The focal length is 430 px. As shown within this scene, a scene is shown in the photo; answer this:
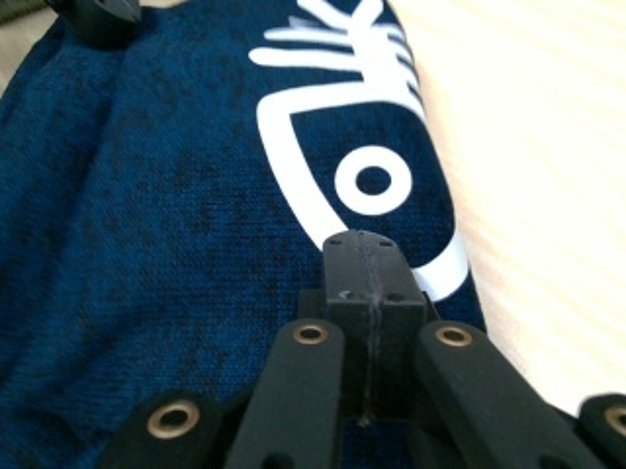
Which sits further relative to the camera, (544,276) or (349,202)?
(544,276)

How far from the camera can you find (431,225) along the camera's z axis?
11.4cm

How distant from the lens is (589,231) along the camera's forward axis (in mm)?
155

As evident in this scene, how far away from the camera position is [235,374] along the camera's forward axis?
0.284 feet

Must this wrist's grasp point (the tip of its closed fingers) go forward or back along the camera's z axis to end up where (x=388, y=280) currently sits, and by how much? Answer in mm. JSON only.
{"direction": "back", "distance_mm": 32}

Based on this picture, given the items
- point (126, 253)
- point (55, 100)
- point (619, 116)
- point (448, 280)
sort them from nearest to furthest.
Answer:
1. point (448, 280)
2. point (126, 253)
3. point (55, 100)
4. point (619, 116)

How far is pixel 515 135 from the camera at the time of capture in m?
0.180

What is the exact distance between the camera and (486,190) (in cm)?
16.8

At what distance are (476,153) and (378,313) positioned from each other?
12.7cm

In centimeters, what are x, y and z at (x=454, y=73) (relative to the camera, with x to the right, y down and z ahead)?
(6.8, -7.7, 20.2)

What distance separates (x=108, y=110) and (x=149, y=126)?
0.020 metres

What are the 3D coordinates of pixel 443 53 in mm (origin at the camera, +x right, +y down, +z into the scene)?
(65, -90, 210)

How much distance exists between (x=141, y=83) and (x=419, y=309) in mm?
123

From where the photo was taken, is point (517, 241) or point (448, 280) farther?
point (517, 241)

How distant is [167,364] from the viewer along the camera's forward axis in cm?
9.3

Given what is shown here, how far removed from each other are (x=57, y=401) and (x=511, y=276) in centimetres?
14.6

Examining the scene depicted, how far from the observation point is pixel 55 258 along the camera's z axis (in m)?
0.126

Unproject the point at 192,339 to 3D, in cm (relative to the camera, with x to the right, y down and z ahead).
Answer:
(-3.0, 2.7, 10.8)

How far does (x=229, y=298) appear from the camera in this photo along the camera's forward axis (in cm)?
11.3

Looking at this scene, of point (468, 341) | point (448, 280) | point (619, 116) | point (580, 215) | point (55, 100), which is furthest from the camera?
point (619, 116)

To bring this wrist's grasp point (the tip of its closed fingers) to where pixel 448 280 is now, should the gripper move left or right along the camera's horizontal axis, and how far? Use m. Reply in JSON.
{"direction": "right", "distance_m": 0.022}

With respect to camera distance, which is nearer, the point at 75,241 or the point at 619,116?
the point at 75,241

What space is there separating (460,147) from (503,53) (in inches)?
2.61

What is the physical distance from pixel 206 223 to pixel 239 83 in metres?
0.053

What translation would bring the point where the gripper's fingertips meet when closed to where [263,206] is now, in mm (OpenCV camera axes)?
(-23, -14, 7)

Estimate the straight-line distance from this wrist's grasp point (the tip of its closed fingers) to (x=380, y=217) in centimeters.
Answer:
1.4

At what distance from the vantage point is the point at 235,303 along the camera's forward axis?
11.1 cm
